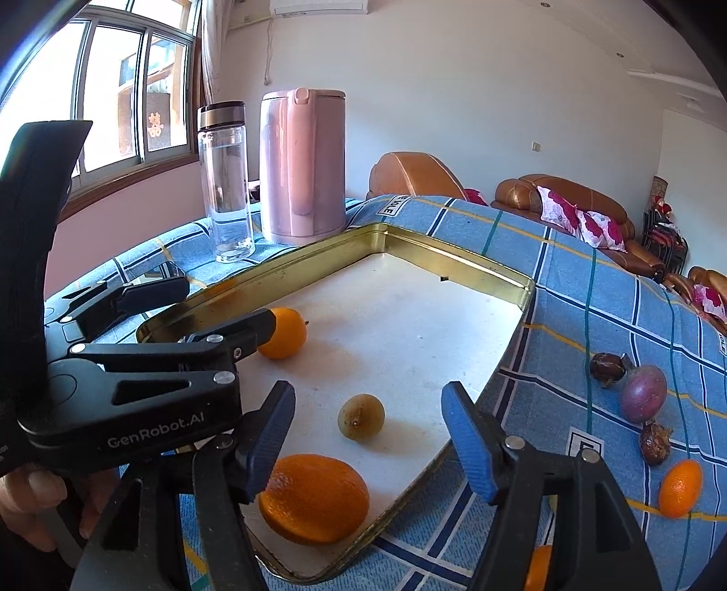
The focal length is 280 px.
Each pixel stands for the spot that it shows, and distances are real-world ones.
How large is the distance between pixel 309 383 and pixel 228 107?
1.063ft

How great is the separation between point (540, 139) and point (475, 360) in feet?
9.72

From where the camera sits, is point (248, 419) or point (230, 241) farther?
point (230, 241)

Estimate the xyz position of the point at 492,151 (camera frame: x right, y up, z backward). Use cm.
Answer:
(116.0, 149.9, -207.9)

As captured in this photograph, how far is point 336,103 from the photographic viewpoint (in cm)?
29.5

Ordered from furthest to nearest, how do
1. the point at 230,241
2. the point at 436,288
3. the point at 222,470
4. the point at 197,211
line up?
the point at 197,211, the point at 230,241, the point at 436,288, the point at 222,470

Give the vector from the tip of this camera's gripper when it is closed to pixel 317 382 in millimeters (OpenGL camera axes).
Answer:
(-35, -11, -56)

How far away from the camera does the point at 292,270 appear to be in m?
0.26

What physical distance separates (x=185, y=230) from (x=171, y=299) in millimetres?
293

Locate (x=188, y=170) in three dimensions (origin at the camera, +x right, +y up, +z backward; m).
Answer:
(-1.181, 0.947, -1.392)

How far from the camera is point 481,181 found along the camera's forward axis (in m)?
2.26

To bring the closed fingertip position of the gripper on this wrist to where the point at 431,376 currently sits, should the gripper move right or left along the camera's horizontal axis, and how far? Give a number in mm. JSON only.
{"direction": "right", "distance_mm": 45}

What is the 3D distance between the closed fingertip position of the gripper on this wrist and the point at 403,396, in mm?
57

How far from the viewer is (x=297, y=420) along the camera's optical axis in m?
0.16

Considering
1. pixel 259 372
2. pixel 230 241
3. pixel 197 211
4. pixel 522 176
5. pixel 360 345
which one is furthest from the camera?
pixel 522 176

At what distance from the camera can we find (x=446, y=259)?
0.945ft

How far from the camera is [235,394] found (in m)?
0.08

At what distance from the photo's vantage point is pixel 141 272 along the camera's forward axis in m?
0.30

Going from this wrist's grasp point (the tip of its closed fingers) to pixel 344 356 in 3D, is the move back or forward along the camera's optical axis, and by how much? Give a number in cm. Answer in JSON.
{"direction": "forward", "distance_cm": 7.7}

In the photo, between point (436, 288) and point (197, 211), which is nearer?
point (436, 288)

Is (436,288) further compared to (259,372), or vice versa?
(436,288)

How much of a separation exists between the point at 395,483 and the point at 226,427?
0.10 metres

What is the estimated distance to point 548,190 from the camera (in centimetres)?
190.2

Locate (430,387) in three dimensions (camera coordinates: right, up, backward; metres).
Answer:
(0.044, -0.051, -0.185)

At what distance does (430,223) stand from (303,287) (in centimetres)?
21.0

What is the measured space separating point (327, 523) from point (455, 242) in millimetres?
350

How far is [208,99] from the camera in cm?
136.0
